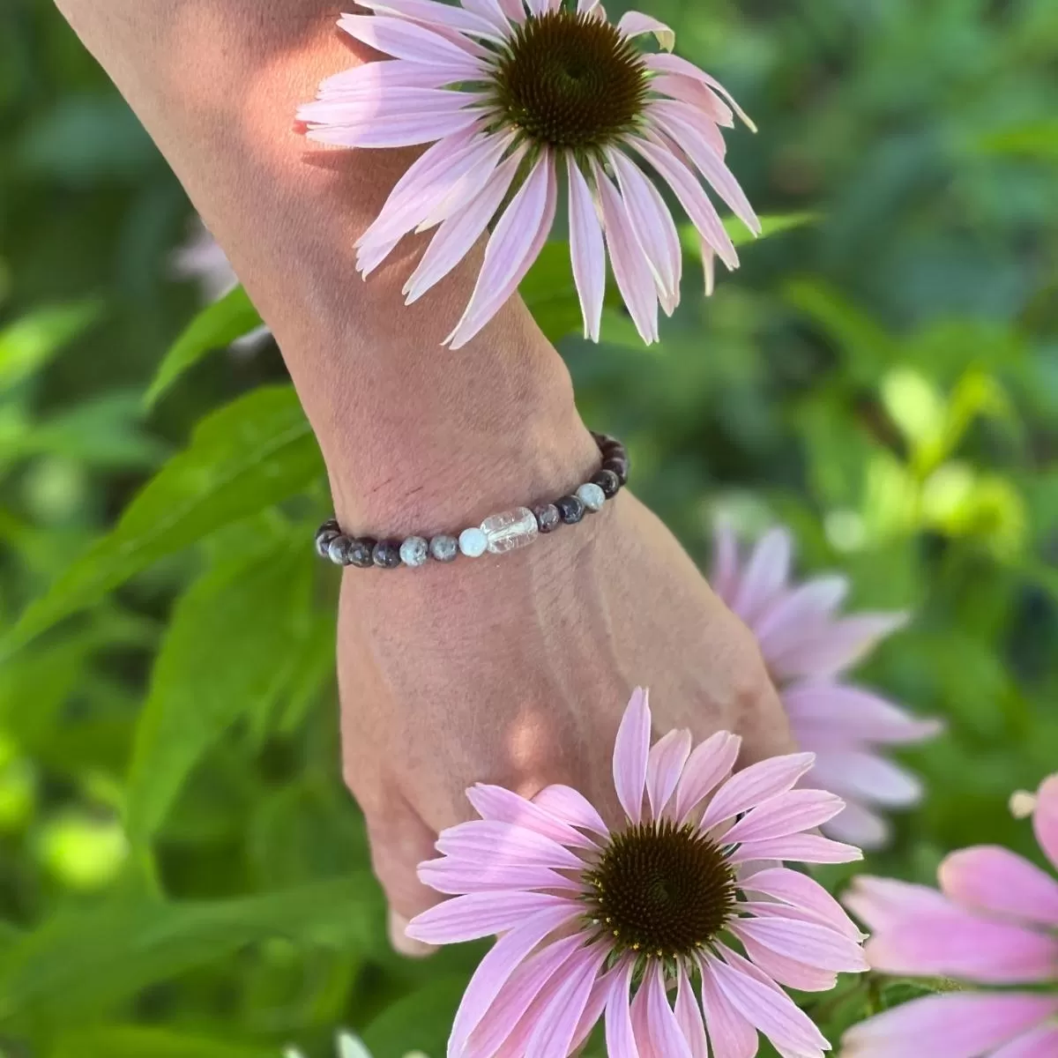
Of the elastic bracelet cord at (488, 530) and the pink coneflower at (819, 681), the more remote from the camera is the pink coneflower.
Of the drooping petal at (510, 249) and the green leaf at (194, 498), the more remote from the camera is the green leaf.
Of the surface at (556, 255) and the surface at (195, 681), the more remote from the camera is the surface at (195, 681).
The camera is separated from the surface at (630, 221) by 29.5 cm.
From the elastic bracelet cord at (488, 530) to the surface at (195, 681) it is 11.9 cm.
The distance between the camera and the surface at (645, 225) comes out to 29.6 cm.
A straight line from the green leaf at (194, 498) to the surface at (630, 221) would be 11.8 cm long.
